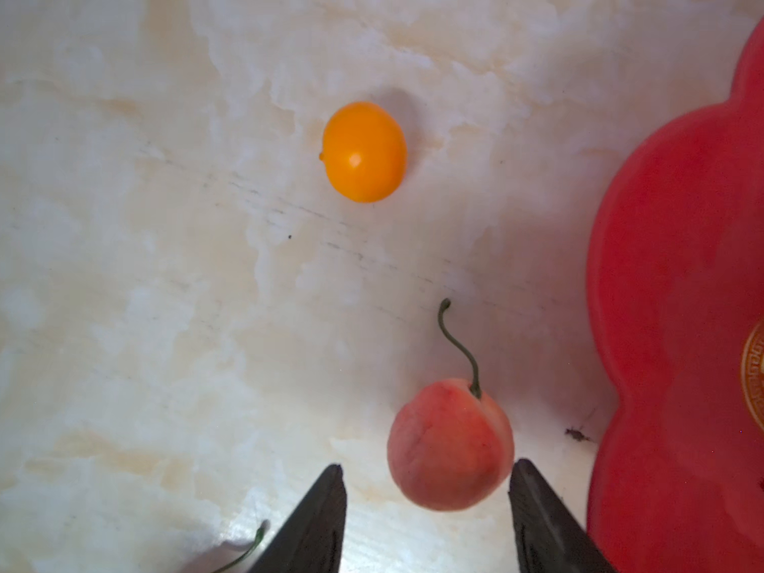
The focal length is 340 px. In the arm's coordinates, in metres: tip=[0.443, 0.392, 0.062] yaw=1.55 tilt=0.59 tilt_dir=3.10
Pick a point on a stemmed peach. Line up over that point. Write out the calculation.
Stemmed peach: pixel (449, 444)
Where the gripper would land: (423, 472)
Gap right in the image ≈ 0.008 m
Gap up in the image ≈ 0.007 m
Image right, in the arm's axes = (cos(yaw), sin(yaw)) = (cos(1.55), sin(1.55)) = (0.021, 1.000)
Image up, in the arm's axes = (-sin(yaw), cos(yaw)) = (-1.000, 0.021)
Move = gap right * image right + gap up * image up = 0.008 * (0.021, 1.000) + 0.007 * (-1.000, 0.021) = (-0.007, 0.008) m
Target = tip + move = (0.443, 0.392) + (-0.007, 0.008) = (0.436, 0.400) m
Length of the move = sqrt((-0.007)^2 + 0.008^2) = 0.011 m
Lined up to begin with (within 0.02 m)? 0.011 < 0.02, so yes
